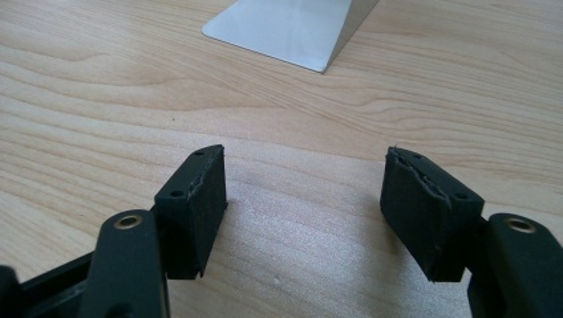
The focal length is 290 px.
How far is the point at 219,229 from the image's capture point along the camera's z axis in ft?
0.332

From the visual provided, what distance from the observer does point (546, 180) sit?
0.115 meters

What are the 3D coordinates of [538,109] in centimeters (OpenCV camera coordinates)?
(12.6, -2.4, 14.0)

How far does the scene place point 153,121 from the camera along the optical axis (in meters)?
0.131

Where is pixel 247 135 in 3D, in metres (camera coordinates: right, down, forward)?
(-0.015, -0.010, 0.126)

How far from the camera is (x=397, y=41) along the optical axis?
0.567 feet

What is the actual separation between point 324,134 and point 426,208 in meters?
0.065

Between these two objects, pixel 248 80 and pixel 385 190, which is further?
pixel 248 80

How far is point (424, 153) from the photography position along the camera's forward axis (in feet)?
0.400

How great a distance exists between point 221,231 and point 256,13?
0.150 meters

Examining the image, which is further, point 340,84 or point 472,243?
point 340,84

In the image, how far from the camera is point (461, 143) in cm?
12.6

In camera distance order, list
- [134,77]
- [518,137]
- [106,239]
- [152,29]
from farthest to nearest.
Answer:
[152,29]
[134,77]
[518,137]
[106,239]

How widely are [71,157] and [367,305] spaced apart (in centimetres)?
12.5

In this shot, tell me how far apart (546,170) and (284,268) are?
11.5 cm

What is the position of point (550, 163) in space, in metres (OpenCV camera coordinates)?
(0.113, 0.002, 0.120)

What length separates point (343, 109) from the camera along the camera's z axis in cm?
13.7

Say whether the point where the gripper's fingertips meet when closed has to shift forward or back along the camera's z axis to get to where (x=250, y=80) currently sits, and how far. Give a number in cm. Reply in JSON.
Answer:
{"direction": "forward", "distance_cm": 3.7}

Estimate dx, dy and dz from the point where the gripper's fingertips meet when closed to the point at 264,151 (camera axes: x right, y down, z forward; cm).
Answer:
(-1.6, -1.0, 0.9)

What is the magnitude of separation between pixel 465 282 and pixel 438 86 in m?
0.099

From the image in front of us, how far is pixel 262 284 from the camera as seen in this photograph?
0.090 m

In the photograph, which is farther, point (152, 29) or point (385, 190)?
point (152, 29)

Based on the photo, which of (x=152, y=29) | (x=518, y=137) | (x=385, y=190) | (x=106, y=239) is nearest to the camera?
(x=106, y=239)

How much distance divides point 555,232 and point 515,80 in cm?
8.9

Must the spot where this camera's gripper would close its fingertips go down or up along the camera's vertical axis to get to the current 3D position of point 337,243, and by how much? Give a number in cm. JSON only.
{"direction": "down", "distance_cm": 2.2}

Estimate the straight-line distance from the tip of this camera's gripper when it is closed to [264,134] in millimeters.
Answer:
28

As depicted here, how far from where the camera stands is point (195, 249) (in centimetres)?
6.6
